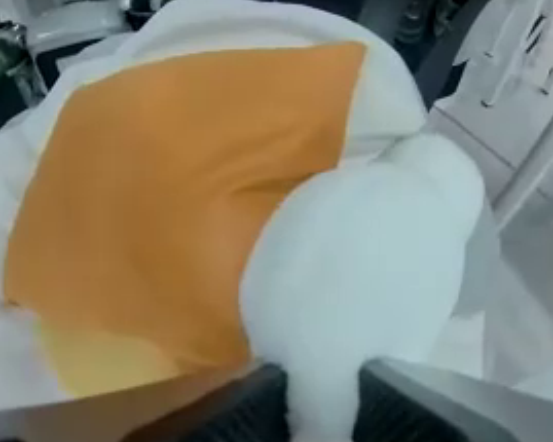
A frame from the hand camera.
From the camera's viewpoint, the closer of the spot at (124,79) and the spot at (239,262) is the spot at (239,262).
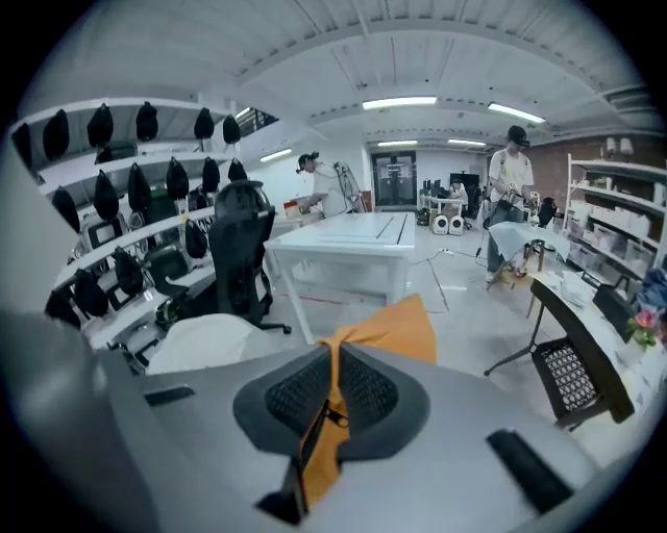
From the camera's viewpoint, the closer of the spot at (390,124) and the spot at (298,309) is the spot at (298,309).
